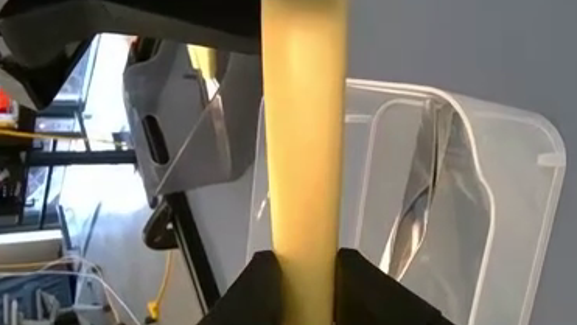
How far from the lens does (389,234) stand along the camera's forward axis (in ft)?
1.039

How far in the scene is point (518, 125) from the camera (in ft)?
0.702

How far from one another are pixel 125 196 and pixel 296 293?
3543 millimetres

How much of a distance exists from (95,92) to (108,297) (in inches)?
63.58

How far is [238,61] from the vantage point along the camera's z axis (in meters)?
0.325

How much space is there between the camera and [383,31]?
31.7 cm

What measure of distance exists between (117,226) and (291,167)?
3.763 meters

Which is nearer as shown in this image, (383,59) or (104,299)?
(383,59)

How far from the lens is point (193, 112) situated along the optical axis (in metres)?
0.501

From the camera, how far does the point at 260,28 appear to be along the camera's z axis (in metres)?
0.120

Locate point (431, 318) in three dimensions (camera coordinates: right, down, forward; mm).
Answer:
(21, 23, 74)

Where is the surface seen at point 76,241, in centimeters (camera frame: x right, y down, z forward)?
(-184.1, 68.9, 423.3)

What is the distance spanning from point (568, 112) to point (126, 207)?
3449 millimetres

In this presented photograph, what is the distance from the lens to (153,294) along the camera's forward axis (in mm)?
3068

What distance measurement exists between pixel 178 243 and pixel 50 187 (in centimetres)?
430.8

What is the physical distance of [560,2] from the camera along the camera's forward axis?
231mm

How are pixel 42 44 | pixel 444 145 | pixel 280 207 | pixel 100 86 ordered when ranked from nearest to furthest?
pixel 280 207, pixel 42 44, pixel 444 145, pixel 100 86

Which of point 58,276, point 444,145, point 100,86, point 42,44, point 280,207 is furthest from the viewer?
point 58,276

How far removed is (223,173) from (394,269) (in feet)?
0.607

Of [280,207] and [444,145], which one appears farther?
[444,145]

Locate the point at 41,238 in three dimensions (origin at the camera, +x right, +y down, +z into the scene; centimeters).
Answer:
(-219.2, 67.4, 428.8)

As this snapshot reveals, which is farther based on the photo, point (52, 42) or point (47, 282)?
point (47, 282)

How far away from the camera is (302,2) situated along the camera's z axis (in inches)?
4.08
